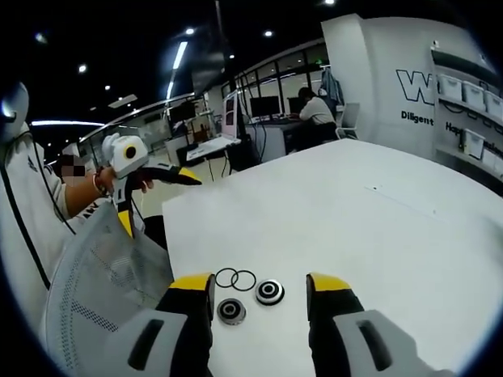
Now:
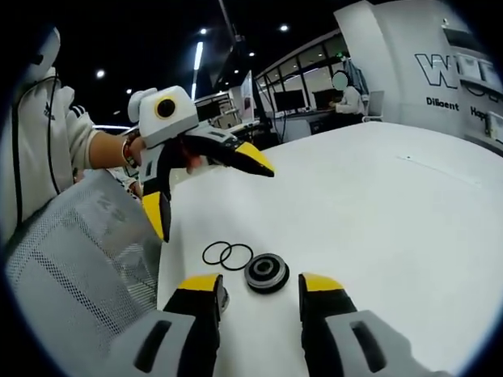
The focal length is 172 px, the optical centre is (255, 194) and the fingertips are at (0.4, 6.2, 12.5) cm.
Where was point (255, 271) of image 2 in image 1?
[263, 292]
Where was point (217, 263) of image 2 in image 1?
[230, 286]
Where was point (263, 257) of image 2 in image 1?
[266, 282]
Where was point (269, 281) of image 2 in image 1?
[274, 298]
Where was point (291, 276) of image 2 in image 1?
[287, 292]
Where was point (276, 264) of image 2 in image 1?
[276, 286]
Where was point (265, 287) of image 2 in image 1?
[271, 302]
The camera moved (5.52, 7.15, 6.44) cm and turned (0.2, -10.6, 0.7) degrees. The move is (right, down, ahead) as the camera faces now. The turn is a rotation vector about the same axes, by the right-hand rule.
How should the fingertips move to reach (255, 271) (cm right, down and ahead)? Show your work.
In image 1: (263, 292)
Lens distortion: noticeable, but triangulation still works here
With the camera's turn undone = (263, 292) rotated by (-0.2, 10.6, -0.7) degrees = (297, 295)
Parallax in x = 297 - 255 = 42 px
Pixels from centre = 297 - 255 = 42 px
Depth = (focal length * move right - pixels from centre * move ahead) / parallax = (172 * 5.52 - 42 * 6.44) / 42 = (949.44 - 270.48) / 42 = 678.96 / 42 = 16.2 cm
Right of the camera: about 0.1 cm
Down from the camera: about 7.8 cm
Offset = (right, down, depth) - fingertips = (0.1, 7.8, 16.2) - (0.4, 6.2, 12.5) = (-0.3, 1.6, 3.7) cm
Is that point where the fingertips would close? no
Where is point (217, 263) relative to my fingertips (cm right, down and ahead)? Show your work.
In image 1: (230, 286)
Lens distortion: noticeable, but triangulation still works here
With the camera's turn undone = (230, 286) rotated by (-0.2, 10.6, -0.7) degrees = (263, 286)
Parallax in x = 263 - 217 = 46 px
Pixels from centre = 263 - 255 = 8 px
Depth = (focal length * move right - pixels from centre * move ahead) / parallax = (172 * 5.52 - 8 * 6.44) / 46 = (949.44 - 51.52) / 46 = 897.92 / 46 = 19.5 cm
Right of the camera: about -4.6 cm
Down from the camera: about 8.4 cm
Offset = (right, down, depth) - fingertips = (-4.6, 8.4, 19.5) - (0.4, 6.2, 12.5) = (-5.0, 2.2, 7.0) cm
Is that point where the fingertips would close? no
